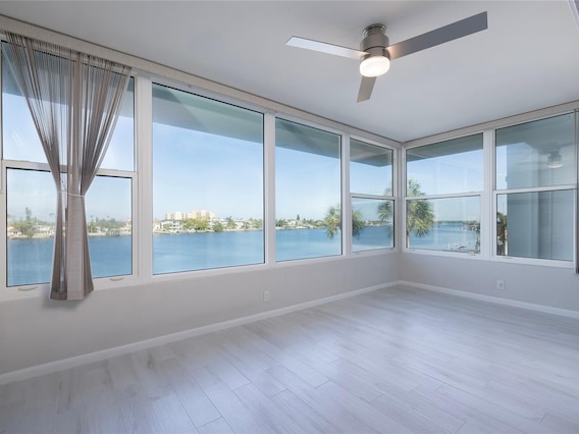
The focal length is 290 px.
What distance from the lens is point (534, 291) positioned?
381 centimetres

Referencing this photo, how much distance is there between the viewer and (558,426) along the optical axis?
168cm

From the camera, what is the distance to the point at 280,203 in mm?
3833

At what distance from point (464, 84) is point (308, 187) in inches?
86.4

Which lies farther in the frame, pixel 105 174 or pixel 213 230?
pixel 213 230

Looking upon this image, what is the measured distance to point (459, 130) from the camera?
4548mm

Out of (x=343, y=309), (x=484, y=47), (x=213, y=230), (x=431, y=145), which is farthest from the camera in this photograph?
(x=431, y=145)

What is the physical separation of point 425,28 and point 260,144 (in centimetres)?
212

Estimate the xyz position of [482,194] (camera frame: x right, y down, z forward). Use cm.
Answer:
(298, -35, 436)

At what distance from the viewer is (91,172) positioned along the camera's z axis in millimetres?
2453

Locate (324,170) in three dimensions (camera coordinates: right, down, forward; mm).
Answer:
(541, -709, 4374)

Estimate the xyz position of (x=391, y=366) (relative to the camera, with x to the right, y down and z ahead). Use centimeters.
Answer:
(86, 126, 239)

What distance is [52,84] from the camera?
234 centimetres

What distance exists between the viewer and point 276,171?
3.80 meters

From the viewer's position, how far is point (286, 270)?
377cm

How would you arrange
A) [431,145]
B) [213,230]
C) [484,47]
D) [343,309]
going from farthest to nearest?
[431,145], [343,309], [213,230], [484,47]

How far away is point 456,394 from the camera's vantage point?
1992mm

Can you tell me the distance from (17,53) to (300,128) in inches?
114

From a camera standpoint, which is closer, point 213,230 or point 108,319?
point 108,319

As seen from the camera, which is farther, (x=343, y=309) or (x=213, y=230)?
(x=343, y=309)

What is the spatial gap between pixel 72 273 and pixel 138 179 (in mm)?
963

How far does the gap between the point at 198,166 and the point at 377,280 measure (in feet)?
11.6

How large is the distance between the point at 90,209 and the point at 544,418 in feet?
12.0
